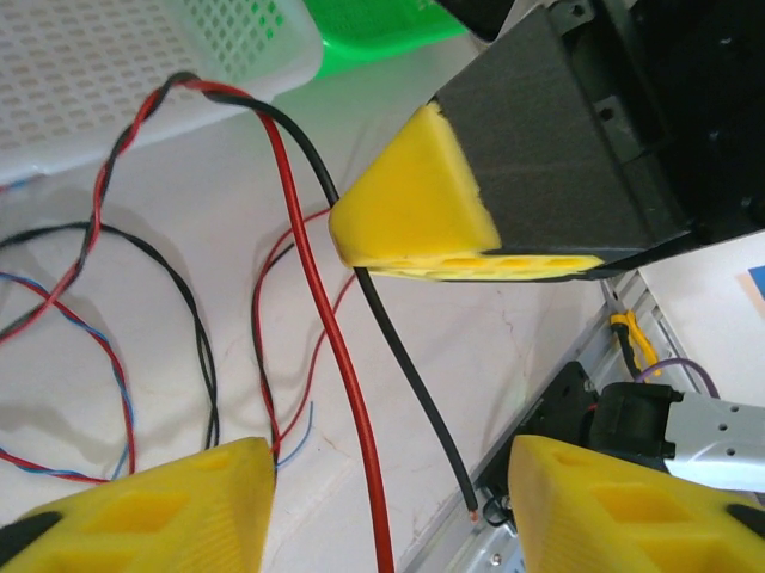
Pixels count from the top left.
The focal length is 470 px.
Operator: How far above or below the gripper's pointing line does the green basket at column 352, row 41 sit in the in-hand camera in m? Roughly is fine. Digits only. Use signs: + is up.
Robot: +0.09
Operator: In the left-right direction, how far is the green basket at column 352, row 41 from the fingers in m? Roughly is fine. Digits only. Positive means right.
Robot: -0.03
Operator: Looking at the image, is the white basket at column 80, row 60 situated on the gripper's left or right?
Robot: left
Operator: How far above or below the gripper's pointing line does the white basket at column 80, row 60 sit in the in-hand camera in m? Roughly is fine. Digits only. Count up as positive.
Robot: +0.07
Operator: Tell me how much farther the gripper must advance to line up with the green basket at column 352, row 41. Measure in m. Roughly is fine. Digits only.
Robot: 0.33
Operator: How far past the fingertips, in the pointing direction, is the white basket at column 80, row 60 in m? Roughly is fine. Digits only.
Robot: 0.31
